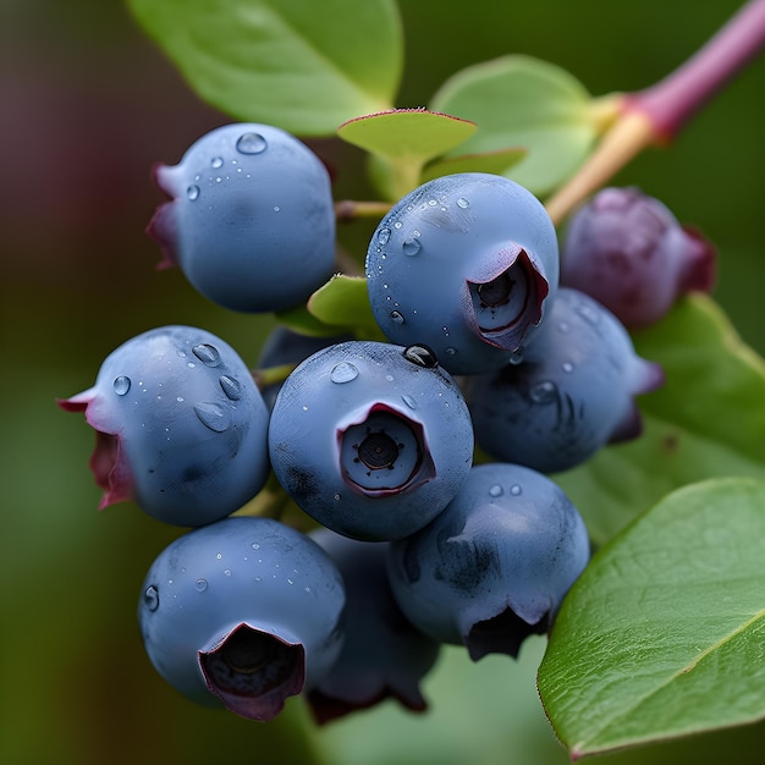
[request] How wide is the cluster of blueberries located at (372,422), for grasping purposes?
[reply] Approximately 4.5 centimetres.
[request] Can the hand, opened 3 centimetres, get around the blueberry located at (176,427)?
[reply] yes
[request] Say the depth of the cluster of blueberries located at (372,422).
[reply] About 10.5 centimetres from the camera.
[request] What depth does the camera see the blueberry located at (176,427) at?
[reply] Approximately 10.8 centimetres.
